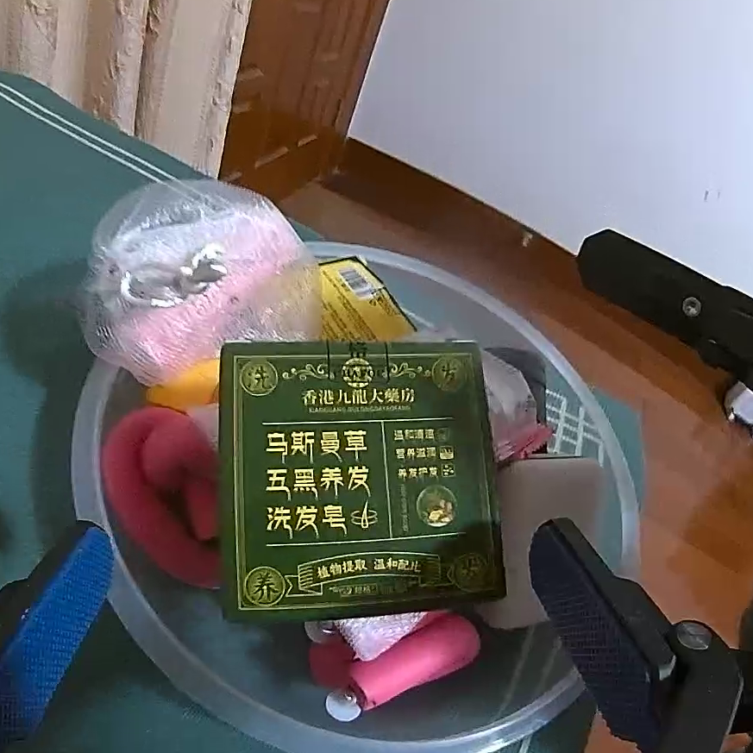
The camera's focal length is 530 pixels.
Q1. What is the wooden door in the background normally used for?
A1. It is normally used to close off or give access to a room or other space.

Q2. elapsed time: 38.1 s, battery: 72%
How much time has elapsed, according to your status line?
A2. The elapsed time is 38.1 s.

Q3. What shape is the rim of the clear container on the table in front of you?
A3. The rim of the clear container is round.

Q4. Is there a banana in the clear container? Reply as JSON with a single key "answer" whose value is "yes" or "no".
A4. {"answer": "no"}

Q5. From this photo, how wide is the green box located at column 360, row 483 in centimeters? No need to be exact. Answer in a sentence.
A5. Measured across, the green box located at column 360, row 483 comes to 6 cm.

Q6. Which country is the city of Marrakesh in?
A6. Morocco

